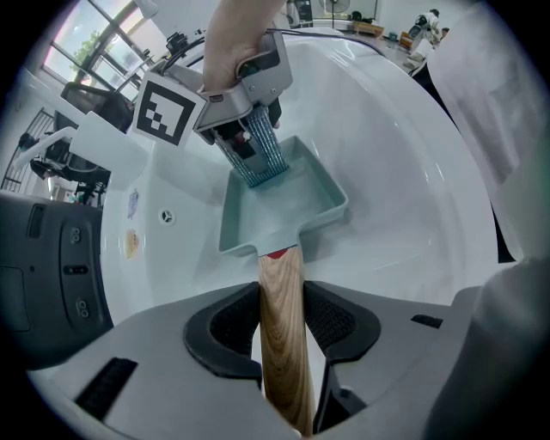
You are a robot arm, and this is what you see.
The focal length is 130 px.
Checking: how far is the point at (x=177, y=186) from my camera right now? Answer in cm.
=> approx. 17.1 cm
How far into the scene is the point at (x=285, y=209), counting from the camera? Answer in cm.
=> approx. 19.0 cm
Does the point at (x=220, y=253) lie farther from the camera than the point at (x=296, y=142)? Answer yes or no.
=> no
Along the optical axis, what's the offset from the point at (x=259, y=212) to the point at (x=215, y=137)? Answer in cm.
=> approx. -8.5 cm
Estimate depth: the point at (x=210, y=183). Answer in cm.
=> approx. 24.3 cm
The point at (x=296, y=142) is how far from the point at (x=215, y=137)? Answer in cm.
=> approx. 16.1 cm
